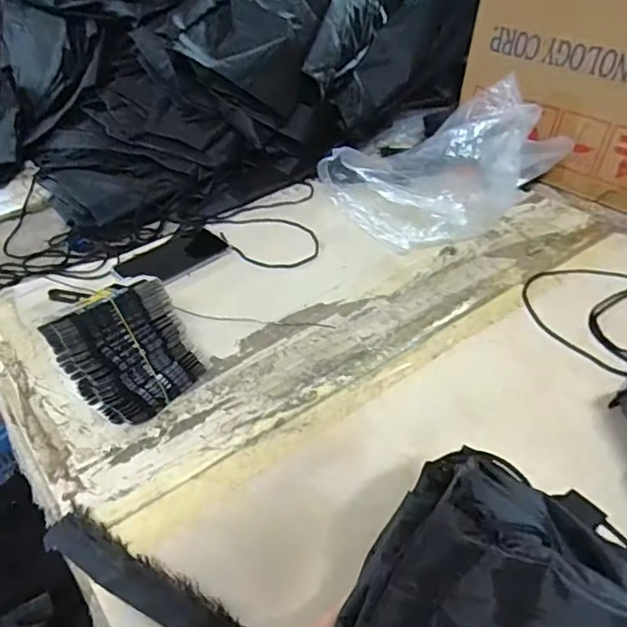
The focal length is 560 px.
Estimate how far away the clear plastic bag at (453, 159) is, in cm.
80.4
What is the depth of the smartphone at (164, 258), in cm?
75.5
